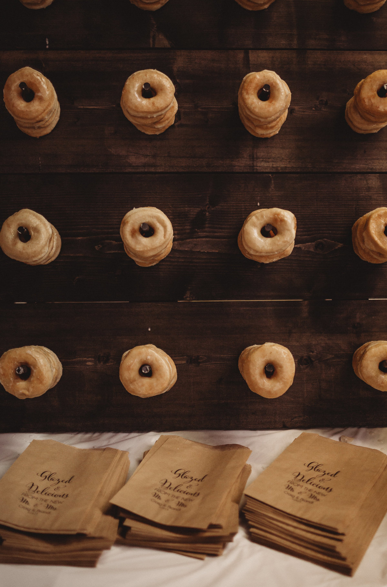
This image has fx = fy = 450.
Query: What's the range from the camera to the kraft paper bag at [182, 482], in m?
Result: 0.622 m
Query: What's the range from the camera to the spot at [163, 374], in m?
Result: 0.683 m
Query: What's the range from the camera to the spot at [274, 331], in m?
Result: 0.747 m
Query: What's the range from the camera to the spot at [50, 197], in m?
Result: 0.731 m
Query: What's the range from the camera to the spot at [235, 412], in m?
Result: 0.753 m
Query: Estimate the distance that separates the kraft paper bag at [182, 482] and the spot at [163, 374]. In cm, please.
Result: 15.3 cm
